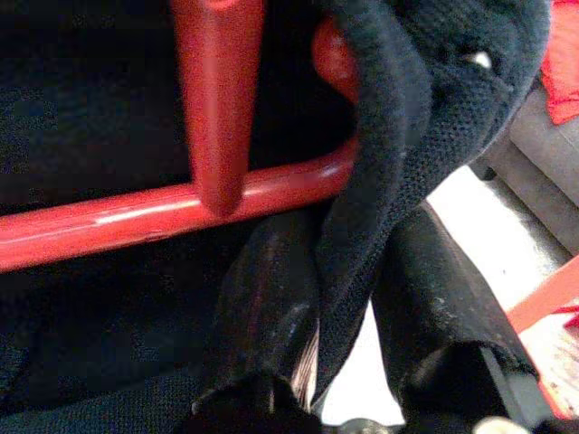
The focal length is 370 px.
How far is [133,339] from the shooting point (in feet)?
0.355

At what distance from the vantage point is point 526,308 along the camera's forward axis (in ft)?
2.445

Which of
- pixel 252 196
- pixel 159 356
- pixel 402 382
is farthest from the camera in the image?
pixel 159 356

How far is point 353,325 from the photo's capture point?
73 millimetres

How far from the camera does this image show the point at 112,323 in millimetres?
109

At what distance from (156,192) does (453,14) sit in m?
0.073

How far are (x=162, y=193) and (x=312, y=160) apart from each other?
38 mm

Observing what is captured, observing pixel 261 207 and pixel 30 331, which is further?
pixel 30 331

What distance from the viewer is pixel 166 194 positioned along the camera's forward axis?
0.092 metres

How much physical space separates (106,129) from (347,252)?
0.059 metres

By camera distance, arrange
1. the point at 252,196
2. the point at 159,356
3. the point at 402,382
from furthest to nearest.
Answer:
the point at 159,356
the point at 252,196
the point at 402,382

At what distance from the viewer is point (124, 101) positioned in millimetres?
78

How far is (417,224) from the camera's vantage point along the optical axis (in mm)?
68

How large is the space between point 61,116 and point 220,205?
39mm

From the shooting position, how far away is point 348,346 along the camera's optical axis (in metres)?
0.077

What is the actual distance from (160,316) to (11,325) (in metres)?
0.042

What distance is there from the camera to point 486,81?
6.4 cm

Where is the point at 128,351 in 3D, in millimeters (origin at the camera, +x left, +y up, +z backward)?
(47, -40, -107)

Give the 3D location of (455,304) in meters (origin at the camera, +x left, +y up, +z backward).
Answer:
(-0.025, -0.014, -0.057)

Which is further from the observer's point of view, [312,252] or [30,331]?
[30,331]

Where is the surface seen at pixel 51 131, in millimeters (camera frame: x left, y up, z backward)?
(52, 18, -79)
